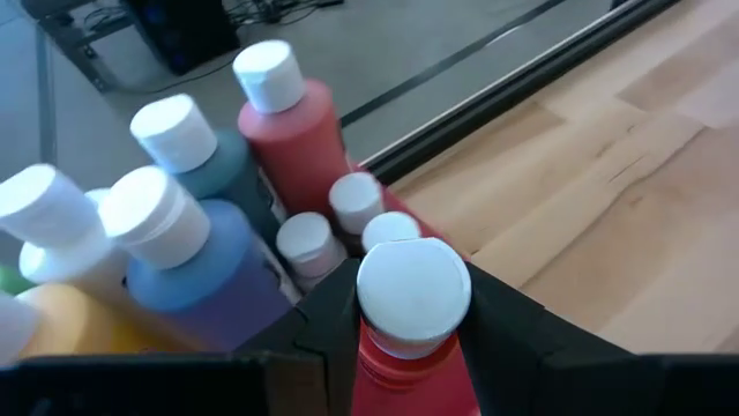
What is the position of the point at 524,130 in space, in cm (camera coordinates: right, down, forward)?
(13.9, -7.4, 34.1)

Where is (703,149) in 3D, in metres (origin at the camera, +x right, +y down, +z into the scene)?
(0.263, -0.049, 0.294)

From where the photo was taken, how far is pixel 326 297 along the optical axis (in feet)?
0.26

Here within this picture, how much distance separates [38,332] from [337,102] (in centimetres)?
181.6

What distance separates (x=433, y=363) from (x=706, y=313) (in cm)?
22.1

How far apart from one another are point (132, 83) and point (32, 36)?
162.5 cm

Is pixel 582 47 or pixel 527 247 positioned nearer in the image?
pixel 527 247

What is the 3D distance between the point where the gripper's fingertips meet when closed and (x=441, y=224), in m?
0.19

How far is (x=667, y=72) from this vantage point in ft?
1.16

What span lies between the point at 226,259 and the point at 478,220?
8.08 inches

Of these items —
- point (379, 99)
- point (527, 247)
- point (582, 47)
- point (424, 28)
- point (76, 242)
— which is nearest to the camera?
point (76, 242)

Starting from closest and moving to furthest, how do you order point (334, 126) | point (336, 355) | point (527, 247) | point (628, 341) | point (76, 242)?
point (336, 355) < point (76, 242) < point (334, 126) < point (628, 341) < point (527, 247)

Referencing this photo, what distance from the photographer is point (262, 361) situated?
3.7cm

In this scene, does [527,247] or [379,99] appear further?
[379,99]

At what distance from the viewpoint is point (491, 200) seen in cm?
30.1

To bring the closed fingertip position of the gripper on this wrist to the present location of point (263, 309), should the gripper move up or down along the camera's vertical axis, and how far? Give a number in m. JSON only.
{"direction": "down", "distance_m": 0.023}

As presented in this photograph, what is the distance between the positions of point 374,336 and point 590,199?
0.26 meters

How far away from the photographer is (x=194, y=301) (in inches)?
5.24

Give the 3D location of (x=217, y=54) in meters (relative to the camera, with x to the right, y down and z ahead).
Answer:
(-0.968, -0.976, 2.319)

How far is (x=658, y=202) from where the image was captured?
0.27 metres

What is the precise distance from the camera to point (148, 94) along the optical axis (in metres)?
2.21

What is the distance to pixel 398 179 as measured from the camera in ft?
1.09

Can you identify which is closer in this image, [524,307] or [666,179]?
[524,307]

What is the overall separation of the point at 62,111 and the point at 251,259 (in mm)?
2888

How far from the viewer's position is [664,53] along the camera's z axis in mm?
370

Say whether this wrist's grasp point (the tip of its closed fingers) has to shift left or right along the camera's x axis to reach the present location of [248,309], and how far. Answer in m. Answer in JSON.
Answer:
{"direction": "left", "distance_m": 0.061}

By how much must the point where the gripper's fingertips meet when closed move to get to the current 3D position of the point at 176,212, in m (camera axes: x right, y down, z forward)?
(-0.076, -0.019, 0.015)
